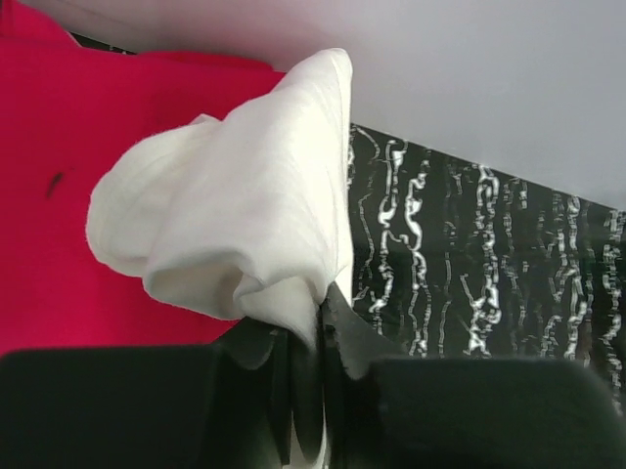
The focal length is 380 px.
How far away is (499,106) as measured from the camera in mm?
365

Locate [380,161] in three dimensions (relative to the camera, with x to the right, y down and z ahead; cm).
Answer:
(7.6, -8.9, 44.3)

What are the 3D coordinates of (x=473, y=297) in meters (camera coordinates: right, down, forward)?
(0.209, 0.078, 0.498)

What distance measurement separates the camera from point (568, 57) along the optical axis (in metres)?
0.284

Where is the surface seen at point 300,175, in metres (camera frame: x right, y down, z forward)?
(-0.005, -0.022, 0.135)

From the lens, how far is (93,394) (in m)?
0.031

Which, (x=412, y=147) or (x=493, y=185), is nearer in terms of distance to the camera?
(x=412, y=147)

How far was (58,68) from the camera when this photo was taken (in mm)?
234

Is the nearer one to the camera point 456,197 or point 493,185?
point 456,197

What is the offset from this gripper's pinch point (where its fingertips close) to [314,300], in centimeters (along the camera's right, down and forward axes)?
(0.2, 0.0, -3.3)

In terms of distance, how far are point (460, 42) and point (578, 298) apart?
521 mm

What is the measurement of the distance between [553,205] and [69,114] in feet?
2.110

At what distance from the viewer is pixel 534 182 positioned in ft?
1.903

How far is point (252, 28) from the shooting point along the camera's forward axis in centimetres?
28.1

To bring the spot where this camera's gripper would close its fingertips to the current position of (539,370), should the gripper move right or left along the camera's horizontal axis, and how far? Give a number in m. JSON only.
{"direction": "right", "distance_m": 0.021}

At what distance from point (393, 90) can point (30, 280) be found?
0.322 m

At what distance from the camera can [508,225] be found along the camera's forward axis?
542 millimetres

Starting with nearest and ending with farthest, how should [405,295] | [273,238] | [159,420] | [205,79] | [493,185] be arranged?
[159,420] → [273,238] → [205,79] → [405,295] → [493,185]

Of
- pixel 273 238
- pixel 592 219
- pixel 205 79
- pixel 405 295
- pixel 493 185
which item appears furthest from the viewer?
pixel 592 219

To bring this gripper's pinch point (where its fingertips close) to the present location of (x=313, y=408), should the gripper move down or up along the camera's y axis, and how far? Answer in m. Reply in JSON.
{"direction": "down", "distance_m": 0.024}

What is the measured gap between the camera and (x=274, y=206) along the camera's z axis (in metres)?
0.118

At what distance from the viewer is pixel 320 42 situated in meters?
0.292

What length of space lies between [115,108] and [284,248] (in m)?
0.203

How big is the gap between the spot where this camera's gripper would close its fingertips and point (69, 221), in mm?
179

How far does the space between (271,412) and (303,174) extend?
89 mm

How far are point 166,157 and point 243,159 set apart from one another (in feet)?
0.112

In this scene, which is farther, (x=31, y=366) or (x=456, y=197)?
(x=456, y=197)
